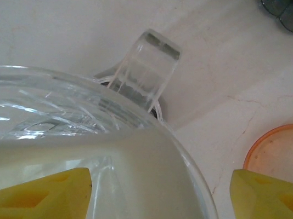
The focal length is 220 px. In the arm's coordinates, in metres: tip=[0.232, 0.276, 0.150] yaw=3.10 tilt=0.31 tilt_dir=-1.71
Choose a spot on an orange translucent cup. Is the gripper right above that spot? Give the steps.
Orange translucent cup: pixel (291, 153)
Where the gripper would land: (156, 114)
Gap right in the picture: about 0.148 m
Gap up in the picture: about -0.045 m
Picture right, in the arm's axes = (cos(yaw), sin(yaw)) = (cos(3.10), sin(3.10)) = (-0.999, 0.042)
Picture up, in the arm's axes = (-sin(yaw), cos(yaw)) = (-0.042, -0.999)
Move = gap right * picture right + gap up * picture up = 0.148 * (-0.999, 0.042) + (-0.045) * (-0.042, -0.999) = (-0.146, 0.051) m
Goal = tip + move = (0.232, 0.276) + (-0.146, 0.051) = (0.086, 0.327) m
Length of the move = sqrt((-0.146)^2 + 0.051^2) = 0.155 m
Lined up (within 0.02 m)? 0.155 >= 0.02, so no
